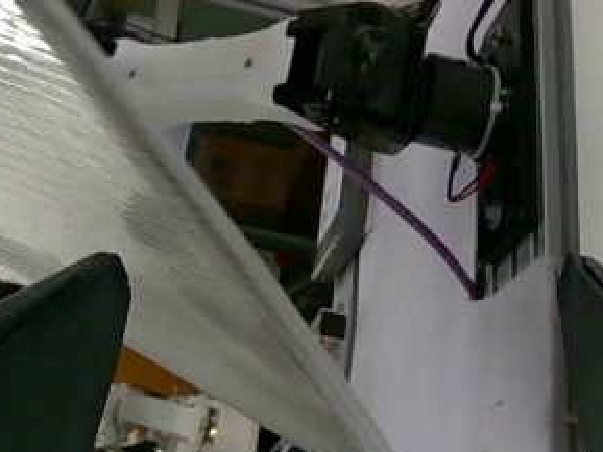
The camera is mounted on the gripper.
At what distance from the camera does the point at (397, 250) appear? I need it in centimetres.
The camera is separated from the point at (397, 250) by 80.1 centimetres.
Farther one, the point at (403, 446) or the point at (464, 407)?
Measured from the camera, the farther of the point at (403, 446) and the point at (464, 407) is the point at (403, 446).
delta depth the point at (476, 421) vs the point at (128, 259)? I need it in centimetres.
The distance from the camera to the point at (476, 421) exceeds that to the point at (128, 259) by 33.2 centimetres.
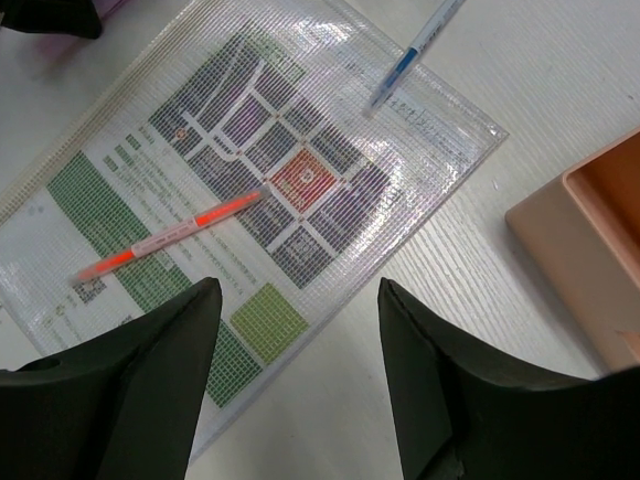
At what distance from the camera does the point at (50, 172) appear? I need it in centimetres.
The camera is separated from the point at (50, 172) by 31.8 centimetres.
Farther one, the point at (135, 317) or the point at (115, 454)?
Measured from the camera, the farther of the point at (135, 317) and the point at (115, 454) is the point at (135, 317).
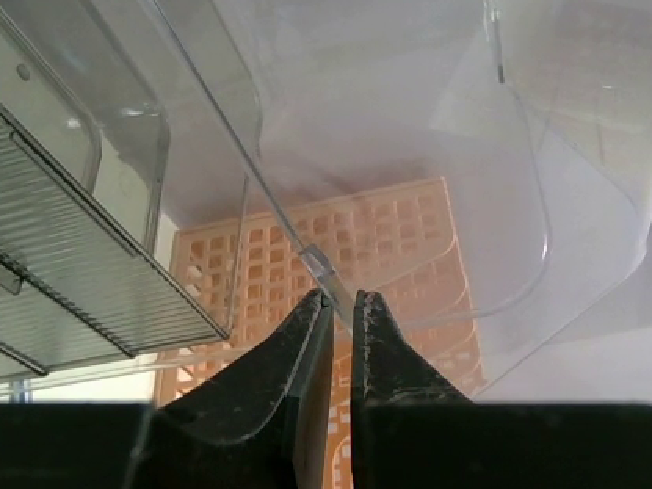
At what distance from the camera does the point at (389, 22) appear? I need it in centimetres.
The camera is separated from the point at (389, 22) by 47.8 centimetres.
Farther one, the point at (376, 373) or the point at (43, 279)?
Measured from the camera, the farther of the point at (376, 373) and the point at (43, 279) is the point at (43, 279).
